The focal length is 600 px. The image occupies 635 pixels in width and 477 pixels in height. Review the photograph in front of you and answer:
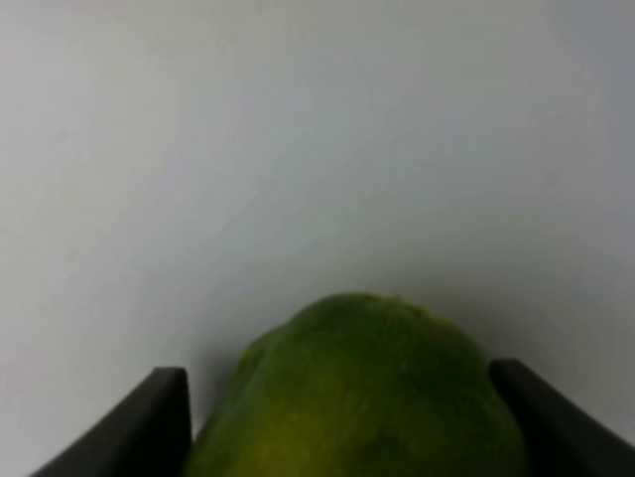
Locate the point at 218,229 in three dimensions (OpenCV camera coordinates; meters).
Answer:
(-0.023, -0.003, 0.140)

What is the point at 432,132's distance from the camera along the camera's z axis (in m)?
0.137

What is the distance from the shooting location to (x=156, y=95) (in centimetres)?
13.7

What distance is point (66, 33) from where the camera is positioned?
0.136 m

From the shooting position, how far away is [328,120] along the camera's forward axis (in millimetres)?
137

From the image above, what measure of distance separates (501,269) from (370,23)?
0.064 m

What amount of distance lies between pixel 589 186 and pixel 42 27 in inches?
5.09

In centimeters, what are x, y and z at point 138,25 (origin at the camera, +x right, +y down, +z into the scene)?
(-4.0, -4.9, 13.6)

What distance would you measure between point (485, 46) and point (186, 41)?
67 millimetres

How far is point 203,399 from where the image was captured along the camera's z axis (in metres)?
0.144

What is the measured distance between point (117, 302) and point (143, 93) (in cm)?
4.9

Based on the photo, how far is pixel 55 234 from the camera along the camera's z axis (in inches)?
5.54

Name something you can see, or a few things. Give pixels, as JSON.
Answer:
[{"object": "fruit", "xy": [357, 398]}]

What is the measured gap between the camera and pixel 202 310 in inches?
5.60

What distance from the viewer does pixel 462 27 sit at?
13.5 centimetres
